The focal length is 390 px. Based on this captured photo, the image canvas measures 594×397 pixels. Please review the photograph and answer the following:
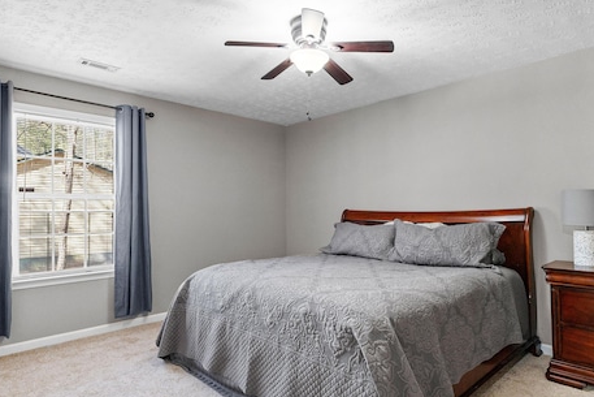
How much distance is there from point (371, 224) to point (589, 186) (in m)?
2.01

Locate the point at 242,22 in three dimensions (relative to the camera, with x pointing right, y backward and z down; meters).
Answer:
(-0.35, -2.62, -1.14)

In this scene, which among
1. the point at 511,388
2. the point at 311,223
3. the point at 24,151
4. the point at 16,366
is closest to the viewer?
the point at 511,388

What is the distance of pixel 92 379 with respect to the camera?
2.70m

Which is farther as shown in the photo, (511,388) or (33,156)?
(33,156)

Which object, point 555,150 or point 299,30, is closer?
point 299,30

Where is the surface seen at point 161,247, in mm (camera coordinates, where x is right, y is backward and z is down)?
(-1472, -4239, 548)

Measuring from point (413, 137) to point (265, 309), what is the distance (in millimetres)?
2652

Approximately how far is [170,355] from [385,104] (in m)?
3.29

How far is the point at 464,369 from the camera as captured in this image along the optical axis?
2133 millimetres

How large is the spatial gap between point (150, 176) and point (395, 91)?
2715 millimetres

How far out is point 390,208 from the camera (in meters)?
4.26

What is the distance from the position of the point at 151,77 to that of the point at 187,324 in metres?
2.25

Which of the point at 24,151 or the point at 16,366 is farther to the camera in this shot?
the point at 24,151

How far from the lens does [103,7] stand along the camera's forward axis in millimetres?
2480

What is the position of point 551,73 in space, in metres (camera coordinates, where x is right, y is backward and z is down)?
(2.08, -3.19, -1.01)

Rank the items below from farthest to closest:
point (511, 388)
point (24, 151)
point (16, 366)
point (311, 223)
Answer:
point (311, 223) > point (24, 151) > point (16, 366) > point (511, 388)

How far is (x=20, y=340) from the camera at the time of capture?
331cm

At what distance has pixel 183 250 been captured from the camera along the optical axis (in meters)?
4.42

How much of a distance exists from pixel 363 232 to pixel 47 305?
2.99 m

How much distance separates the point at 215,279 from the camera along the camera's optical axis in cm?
275

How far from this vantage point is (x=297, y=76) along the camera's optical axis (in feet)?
11.9

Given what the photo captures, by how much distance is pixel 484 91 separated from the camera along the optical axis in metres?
3.56
